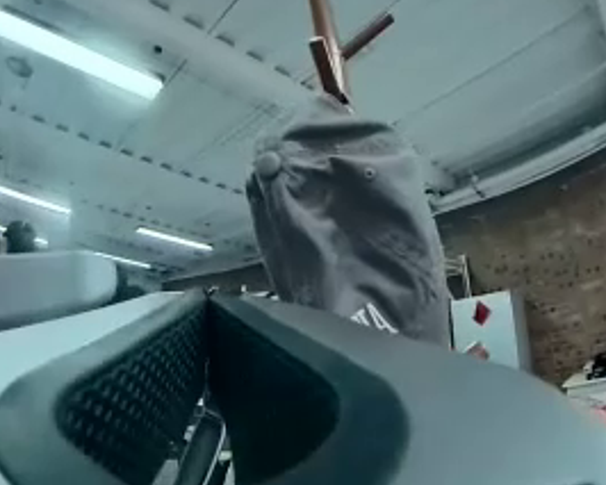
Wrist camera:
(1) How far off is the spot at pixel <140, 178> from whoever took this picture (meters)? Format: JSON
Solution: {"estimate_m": 3.621}
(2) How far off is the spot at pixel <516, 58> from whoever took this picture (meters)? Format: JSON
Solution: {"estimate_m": 2.172}
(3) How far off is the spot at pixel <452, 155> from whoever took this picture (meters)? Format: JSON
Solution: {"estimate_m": 3.507}
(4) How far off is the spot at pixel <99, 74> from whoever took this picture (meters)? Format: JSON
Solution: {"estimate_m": 1.593}
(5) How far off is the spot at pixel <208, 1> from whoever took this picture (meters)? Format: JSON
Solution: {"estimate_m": 1.553}
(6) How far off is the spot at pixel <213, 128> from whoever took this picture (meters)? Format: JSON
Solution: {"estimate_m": 2.817}
